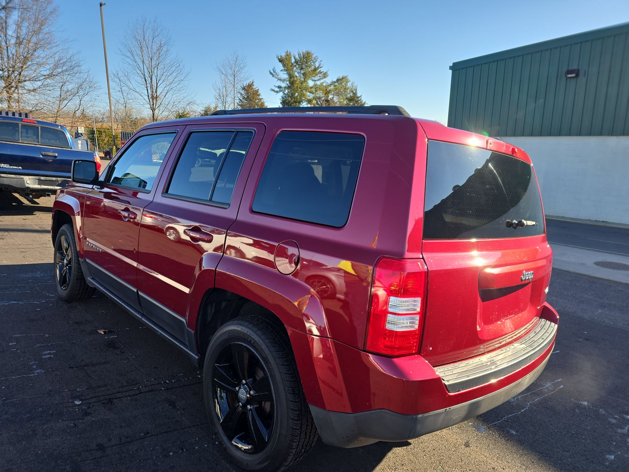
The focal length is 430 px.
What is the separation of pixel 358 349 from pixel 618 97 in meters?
19.3

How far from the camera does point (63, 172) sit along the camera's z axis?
9.34 m

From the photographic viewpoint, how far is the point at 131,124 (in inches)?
1500

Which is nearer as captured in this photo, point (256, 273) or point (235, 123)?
point (256, 273)

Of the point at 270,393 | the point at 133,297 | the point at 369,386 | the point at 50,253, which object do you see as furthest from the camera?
the point at 50,253

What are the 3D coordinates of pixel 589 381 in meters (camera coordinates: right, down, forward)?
(2.26, 1.19, 3.53)

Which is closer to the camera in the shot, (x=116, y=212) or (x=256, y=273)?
(x=256, y=273)

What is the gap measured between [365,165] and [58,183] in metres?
9.13

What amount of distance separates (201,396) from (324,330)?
1575 mm

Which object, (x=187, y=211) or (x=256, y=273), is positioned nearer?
(x=256, y=273)

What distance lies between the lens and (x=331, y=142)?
2.12 meters

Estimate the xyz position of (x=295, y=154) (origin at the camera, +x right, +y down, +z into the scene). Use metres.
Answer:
(-0.10, -0.43, 2.28)

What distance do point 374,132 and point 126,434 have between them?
220 cm

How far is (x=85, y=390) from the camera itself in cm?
295

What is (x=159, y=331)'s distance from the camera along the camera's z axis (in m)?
2.99

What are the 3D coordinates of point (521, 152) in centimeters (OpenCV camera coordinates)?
(124, -50, 258)

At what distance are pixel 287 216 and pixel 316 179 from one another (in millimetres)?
240

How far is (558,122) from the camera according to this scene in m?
18.3

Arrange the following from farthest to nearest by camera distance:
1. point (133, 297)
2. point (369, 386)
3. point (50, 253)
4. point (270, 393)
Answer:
point (50, 253) > point (133, 297) > point (270, 393) > point (369, 386)

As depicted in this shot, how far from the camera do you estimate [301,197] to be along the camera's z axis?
2.17 metres

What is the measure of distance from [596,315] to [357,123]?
471 cm

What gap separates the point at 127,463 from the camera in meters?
2.28

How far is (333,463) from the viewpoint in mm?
2398
